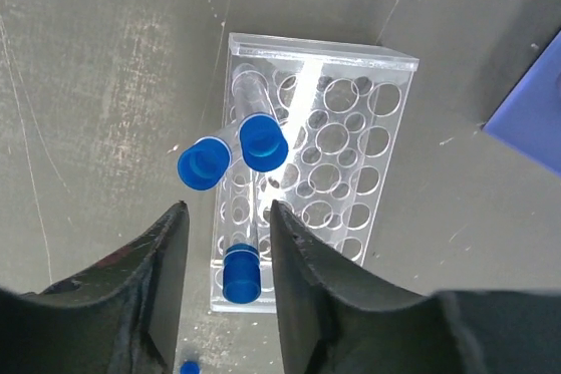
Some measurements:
**How long is the blue cap @ x=241, y=275, as best you can tell? Report lengths in inches. Answer in JSON.**
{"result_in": 0.7}

**Does the blue cap @ x=241, y=275 have a width larger than 0.9 inches? Answer in JSON.**
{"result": false}

